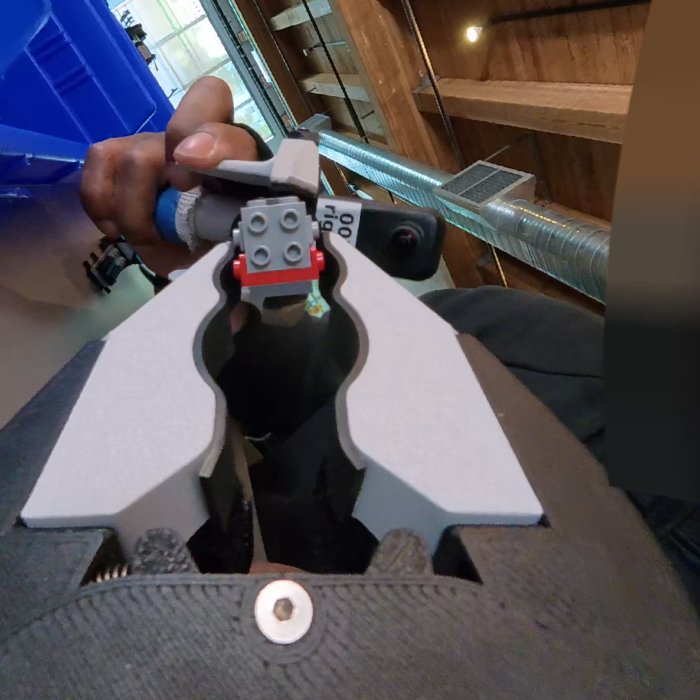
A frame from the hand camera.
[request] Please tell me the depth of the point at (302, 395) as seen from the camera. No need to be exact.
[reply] The point at (302, 395) sits about 17 in away.
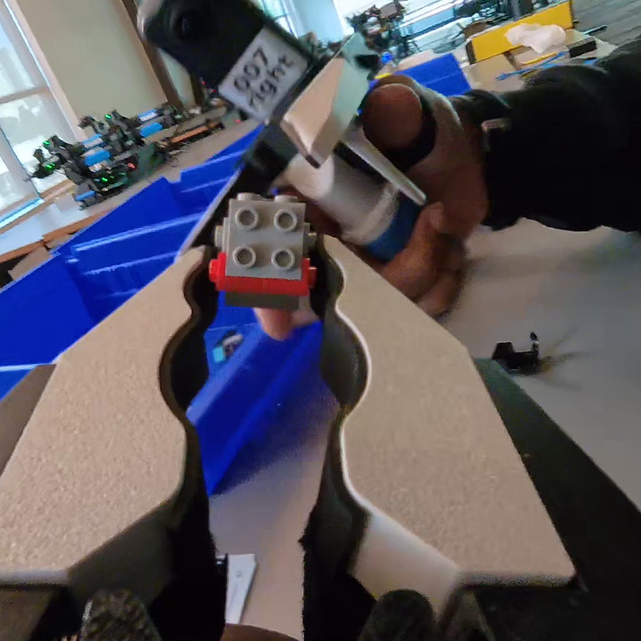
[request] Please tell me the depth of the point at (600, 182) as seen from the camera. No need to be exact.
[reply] The point at (600, 182) sits about 13 in away.
